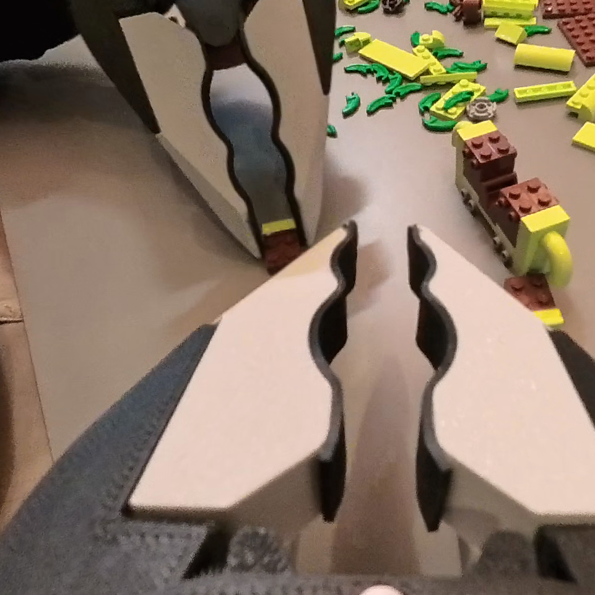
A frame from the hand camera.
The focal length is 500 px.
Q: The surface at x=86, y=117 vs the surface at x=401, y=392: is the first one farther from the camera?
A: Yes
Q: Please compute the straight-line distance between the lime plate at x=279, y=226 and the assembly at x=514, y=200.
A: Roughly 10.4 centimetres.
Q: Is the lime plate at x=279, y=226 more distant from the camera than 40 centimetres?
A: No
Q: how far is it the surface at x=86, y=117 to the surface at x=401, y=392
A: Close to 26.3 centimetres.
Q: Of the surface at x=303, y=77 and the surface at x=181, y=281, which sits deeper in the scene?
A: It would be the surface at x=181, y=281.
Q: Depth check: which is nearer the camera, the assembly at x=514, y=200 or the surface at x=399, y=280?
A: The assembly at x=514, y=200 is closest.
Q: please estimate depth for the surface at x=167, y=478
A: That's 7.3 centimetres.
